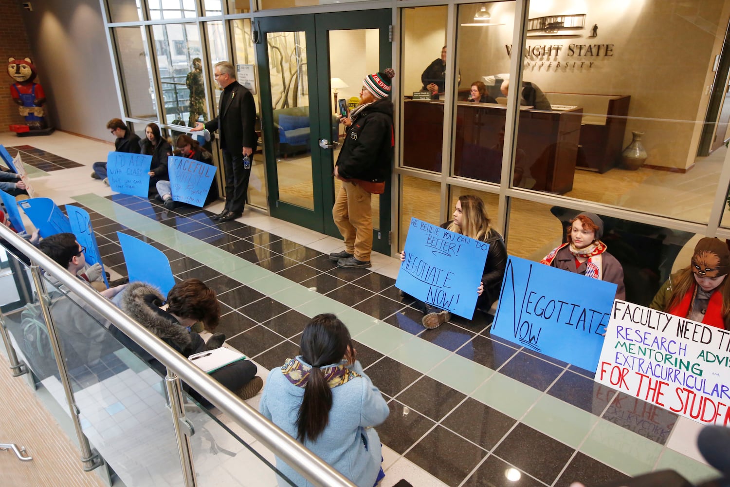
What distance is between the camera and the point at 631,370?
330 centimetres

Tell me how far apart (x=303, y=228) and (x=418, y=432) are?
3758 millimetres

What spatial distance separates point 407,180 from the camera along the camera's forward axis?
17.1 feet

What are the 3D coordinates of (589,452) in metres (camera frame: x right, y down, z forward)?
(1.21, 1.13, 2.86)

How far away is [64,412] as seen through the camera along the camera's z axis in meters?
2.88

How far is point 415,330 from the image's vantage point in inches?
162

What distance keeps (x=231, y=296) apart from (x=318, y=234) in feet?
5.79

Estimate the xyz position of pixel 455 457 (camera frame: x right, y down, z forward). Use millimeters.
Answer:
(486, 1148, 2852)

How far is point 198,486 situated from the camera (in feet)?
5.87

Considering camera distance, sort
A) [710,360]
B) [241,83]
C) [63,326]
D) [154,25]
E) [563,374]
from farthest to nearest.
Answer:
[154,25], [241,83], [563,374], [710,360], [63,326]

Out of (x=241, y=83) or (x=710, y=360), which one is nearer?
(x=710, y=360)

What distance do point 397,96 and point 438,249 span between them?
1554mm

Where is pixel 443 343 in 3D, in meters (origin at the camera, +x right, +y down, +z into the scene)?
(0.58, 0.74, 3.92)

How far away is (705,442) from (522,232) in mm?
3084

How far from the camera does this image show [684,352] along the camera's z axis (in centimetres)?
309

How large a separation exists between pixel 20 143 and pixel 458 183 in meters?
11.7

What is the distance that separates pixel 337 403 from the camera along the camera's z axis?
80.7 inches

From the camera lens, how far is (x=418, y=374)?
3.56 metres

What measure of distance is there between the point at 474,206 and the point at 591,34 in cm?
153

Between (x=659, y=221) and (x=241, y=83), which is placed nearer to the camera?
(x=659, y=221)

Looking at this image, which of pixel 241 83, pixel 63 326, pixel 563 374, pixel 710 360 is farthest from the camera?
pixel 241 83

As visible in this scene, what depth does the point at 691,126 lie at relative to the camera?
11.3 feet

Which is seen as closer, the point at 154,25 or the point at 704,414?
the point at 704,414
